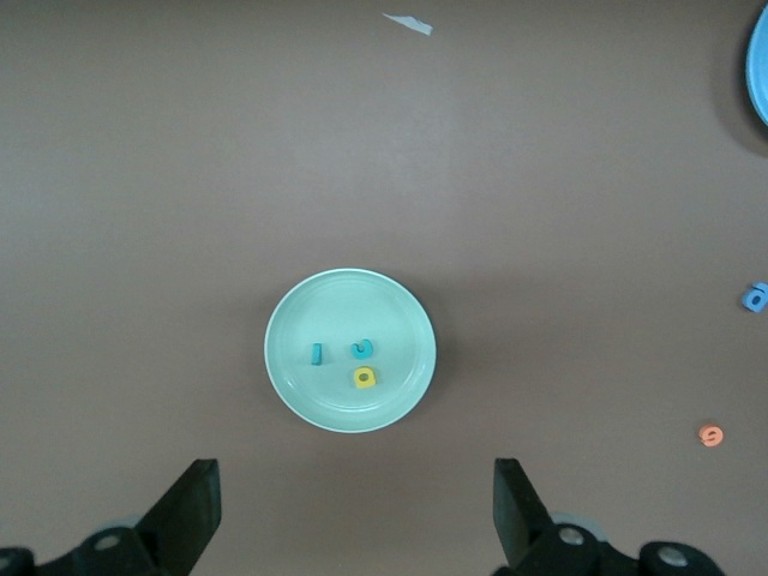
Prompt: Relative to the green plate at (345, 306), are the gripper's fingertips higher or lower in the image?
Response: Lower.

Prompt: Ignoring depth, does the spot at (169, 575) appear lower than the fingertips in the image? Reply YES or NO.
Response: YES.

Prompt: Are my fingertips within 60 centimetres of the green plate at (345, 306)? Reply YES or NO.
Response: YES.

